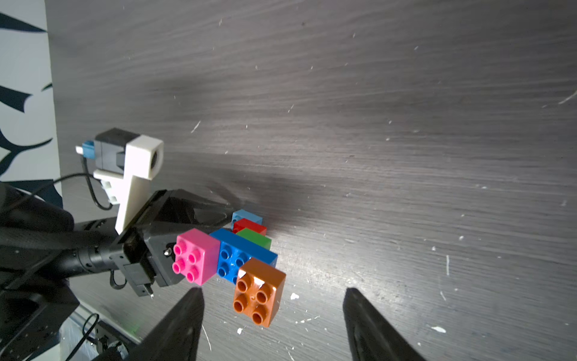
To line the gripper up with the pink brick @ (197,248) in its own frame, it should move 0.068 metres to the left and 0.031 metres down.
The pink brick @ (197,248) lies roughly 0.096 metres from the fingertips.
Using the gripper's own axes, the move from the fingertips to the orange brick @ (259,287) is 0.016 metres to the left, 0.038 metres down and 0.033 metres forward.
